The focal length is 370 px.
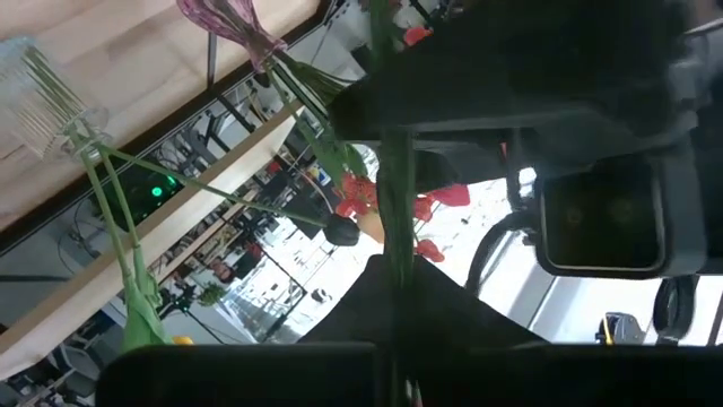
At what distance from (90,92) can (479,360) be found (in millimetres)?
447

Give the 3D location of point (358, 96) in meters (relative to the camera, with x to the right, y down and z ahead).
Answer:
(-0.001, -0.026, 0.087)

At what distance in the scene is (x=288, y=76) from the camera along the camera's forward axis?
0.33 m

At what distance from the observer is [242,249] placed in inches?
133.69

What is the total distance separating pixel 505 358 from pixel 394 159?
0.202ft

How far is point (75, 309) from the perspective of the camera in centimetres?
35.1

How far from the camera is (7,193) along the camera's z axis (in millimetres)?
393

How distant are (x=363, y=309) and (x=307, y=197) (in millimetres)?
3466

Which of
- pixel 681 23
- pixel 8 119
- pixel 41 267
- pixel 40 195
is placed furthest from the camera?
pixel 41 267

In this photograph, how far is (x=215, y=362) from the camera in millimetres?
35

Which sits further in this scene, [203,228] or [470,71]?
[203,228]

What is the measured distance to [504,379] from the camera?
0.144 feet

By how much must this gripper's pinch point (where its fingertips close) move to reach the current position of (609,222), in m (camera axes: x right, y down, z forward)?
(0.085, -0.012, 0.031)

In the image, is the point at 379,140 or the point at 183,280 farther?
the point at 183,280

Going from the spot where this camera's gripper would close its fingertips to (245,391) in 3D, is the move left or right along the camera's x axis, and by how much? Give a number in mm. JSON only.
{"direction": "left", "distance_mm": 22}

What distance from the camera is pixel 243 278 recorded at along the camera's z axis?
3426 mm

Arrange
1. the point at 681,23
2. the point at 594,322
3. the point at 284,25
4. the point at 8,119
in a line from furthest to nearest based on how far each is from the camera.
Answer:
the point at 594,322 → the point at 284,25 → the point at 8,119 → the point at 681,23

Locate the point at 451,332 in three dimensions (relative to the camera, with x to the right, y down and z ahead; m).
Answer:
(0.016, 0.023, 0.064)

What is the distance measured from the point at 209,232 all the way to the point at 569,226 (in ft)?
10.79

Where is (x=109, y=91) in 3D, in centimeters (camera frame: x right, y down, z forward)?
(-26.9, -12.1, 38.5)

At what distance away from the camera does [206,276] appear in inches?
128.65

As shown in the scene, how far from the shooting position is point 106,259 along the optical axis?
318 mm

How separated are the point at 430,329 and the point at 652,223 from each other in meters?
0.11

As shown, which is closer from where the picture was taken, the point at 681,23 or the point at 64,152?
the point at 681,23

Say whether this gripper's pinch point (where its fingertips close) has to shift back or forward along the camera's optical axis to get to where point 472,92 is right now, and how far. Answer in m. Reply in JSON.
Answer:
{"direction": "back", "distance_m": 0.022}

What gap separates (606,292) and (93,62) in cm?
326.4

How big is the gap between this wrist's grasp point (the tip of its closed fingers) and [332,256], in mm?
3738
